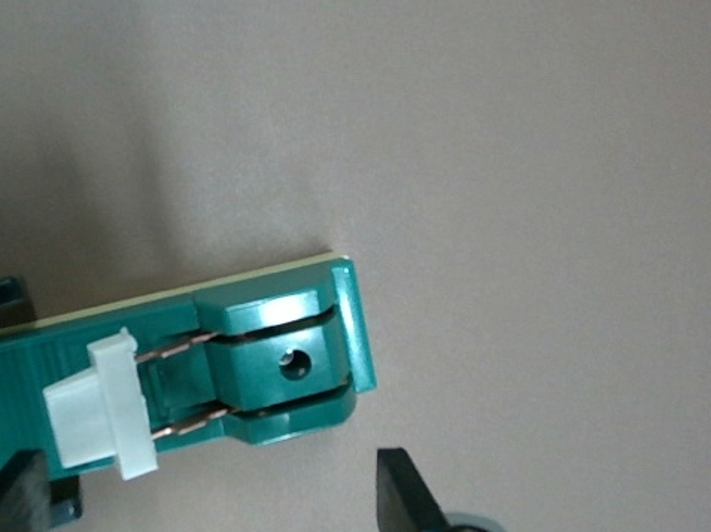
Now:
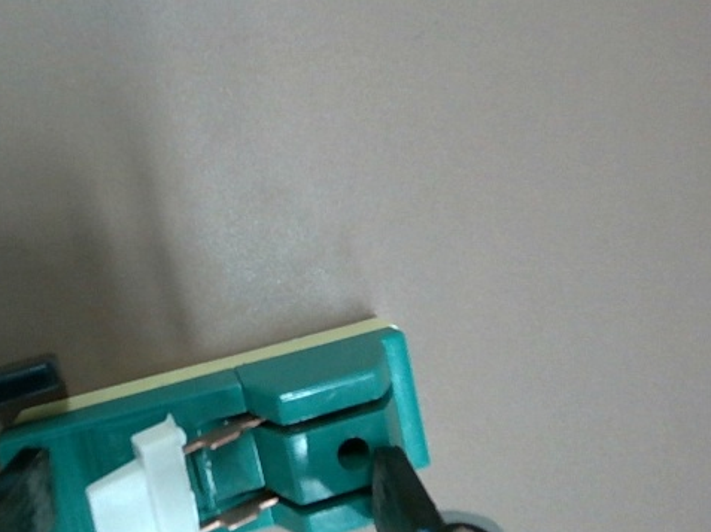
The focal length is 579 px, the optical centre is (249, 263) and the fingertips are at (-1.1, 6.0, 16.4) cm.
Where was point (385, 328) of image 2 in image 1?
[337, 258]
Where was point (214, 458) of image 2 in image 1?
[166, 369]
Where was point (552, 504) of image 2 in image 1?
[501, 434]
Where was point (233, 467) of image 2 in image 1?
[185, 379]
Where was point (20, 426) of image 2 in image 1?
out of view
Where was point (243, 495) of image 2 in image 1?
[196, 407]
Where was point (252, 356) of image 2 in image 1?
[210, 283]
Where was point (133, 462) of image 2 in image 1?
[89, 369]
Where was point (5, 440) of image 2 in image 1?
out of view
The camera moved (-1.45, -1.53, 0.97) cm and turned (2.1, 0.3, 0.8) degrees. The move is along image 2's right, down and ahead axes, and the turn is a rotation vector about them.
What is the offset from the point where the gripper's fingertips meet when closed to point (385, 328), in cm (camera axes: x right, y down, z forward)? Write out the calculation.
Same point in image 1: (337, 258)
Lens distortion: small
Without the rotation = (337, 258) rotated by (-2.1, -0.3, -0.8) degrees = (334, 278)
Disparity in x = 334 - 385 = -51 px
Pixels from centre = 334 - 249 = 85 px
Depth = (focal length * move right - pixels from centre * move ahead) / disparity = (579 * (-1.45) - 85 * 0.97) / (-51) = (-839.55 - 82.45) / (-51) = -922 / (-51) = 18.1 cm
Right of the camera = (x - centre x) * depth / focal length = (385 - 249) * 18.1 / 579 = 4.3 cm
Down from the camera = (y - centre y) * depth / focal length = (328 - 263) * 18.1 / 579 = 2.0 cm
From the fingertips = (right, down, depth) - fingertips = (4.3, 2.0, 18.1) - (-1.1, 6.0, 16.4) = (5.4, -4.0, 1.7) cm
Is that point where the fingertips would close? no
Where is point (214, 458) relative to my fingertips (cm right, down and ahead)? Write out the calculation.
Same point in image 1: (166, 369)
Lens distortion: small
Without the rotation = (166, 369) rotated by (-2.1, -0.3, -0.8) degrees = (164, 392)
Disparity in y = 392 - 458 = -66 px
Pixels from centre = 392 - 263 = 129 px
Depth = (focal length * move down - pixels from centre * move ahead) / disparity = (579 * (-1.53) - 129 * 0.97) / (-66) = (-885.87 - 125.13) / (-66) = -1011 / (-66) = 15.3 cm
Right of the camera = (x - centre x) * depth / focal length = (214 - 249) * 15.3 / 579 = -0.9 cm
Down from the camera = (y - centre y) * depth / focal length = (458 - 263) * 15.3 / 579 = 5.2 cm
From the fingertips = (right, down, depth) - fingertips = (-0.9, 5.2, 15.3) - (-1.1, 6.0, 16.4) = (0.2, -0.8, -1.1) cm
Is that point where the fingertips would close? yes
